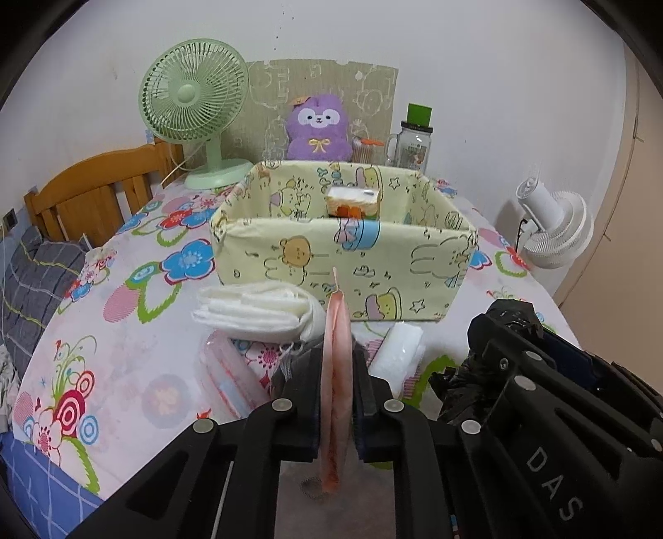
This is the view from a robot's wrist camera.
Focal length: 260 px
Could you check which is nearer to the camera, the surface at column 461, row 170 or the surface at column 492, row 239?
the surface at column 492, row 239

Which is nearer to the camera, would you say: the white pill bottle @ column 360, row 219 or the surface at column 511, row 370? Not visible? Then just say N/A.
N/A

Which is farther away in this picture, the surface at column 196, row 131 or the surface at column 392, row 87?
the surface at column 392, row 87

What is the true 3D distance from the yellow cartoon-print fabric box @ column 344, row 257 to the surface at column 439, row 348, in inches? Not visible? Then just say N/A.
4.7 in

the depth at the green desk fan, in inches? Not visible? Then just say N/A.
12.3 in

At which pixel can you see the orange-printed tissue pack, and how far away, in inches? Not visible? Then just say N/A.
column 352, row 201, 9.5 in

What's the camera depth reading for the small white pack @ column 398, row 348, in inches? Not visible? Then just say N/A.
7.4 in

